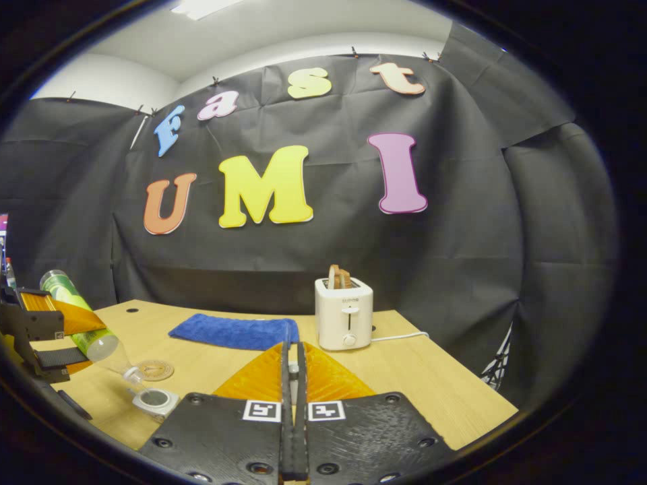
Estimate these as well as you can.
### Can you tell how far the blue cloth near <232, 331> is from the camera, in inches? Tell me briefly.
Roughly 20.0 inches from the viewpoint.

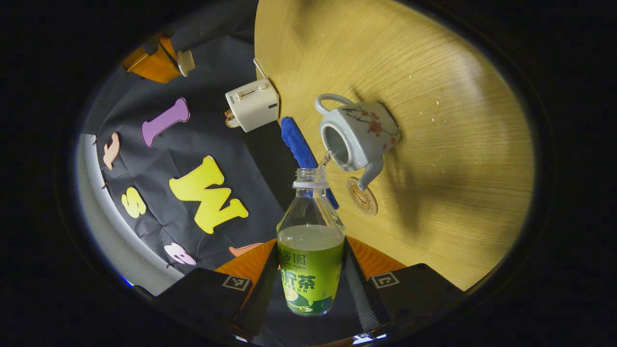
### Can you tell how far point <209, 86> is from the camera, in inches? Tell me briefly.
Roughly 18.2 inches from the viewpoint.

